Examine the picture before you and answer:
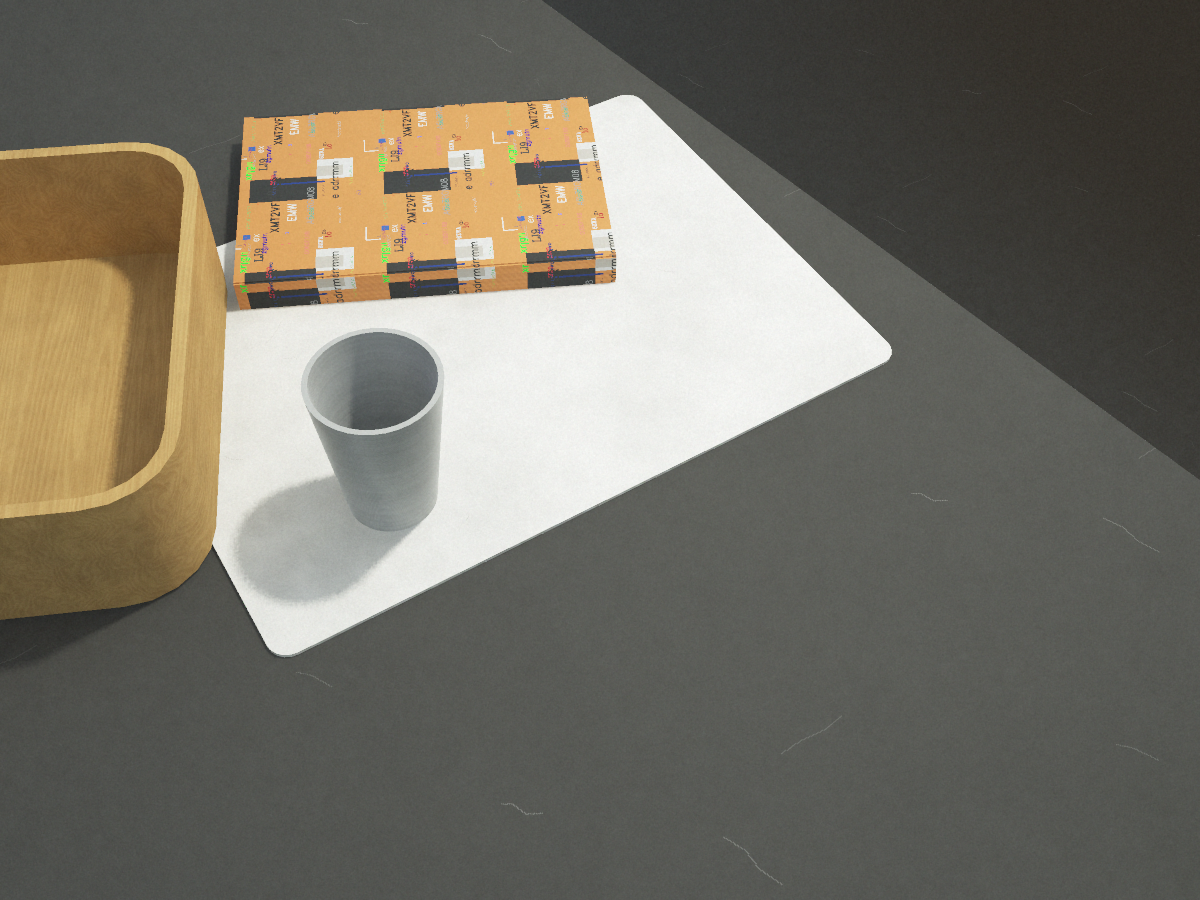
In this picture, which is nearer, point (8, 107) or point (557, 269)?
point (557, 269)

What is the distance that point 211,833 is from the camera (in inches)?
23.95

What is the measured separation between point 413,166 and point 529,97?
0.128 metres

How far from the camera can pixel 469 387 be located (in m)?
0.773

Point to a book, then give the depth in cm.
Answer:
(420, 203), 83.7 cm

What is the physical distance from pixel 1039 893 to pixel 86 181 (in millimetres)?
636

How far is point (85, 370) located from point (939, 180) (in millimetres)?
1324

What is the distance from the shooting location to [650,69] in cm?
195.3

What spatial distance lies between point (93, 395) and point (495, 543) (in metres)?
0.251

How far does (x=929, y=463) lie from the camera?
747mm

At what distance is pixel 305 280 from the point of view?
31.33 inches

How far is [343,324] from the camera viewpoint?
2.632 ft

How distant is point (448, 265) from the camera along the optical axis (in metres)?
0.804

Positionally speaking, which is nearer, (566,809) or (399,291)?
(566,809)

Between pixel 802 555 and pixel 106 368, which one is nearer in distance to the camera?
pixel 802 555

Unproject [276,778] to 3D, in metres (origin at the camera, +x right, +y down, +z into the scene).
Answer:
(-0.151, 0.153, 0.625)

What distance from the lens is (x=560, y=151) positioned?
87.1 centimetres

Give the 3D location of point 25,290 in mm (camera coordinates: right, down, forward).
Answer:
(-347, -96, 811)
